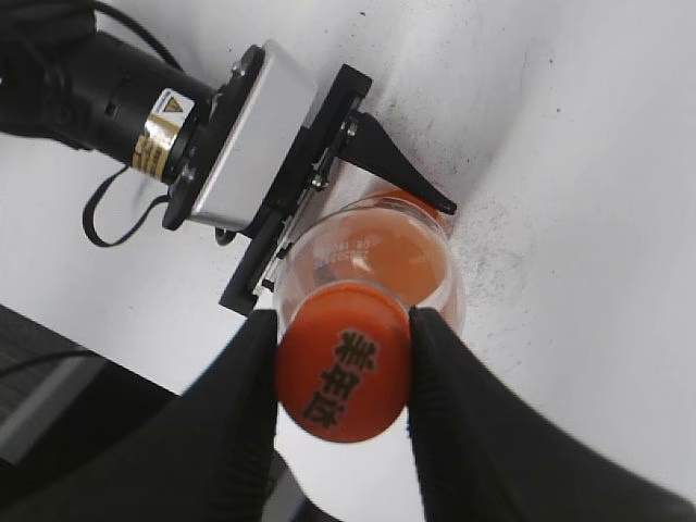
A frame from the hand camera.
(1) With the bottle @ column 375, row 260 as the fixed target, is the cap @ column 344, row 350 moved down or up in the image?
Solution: up
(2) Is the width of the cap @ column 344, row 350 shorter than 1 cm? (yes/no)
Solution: no
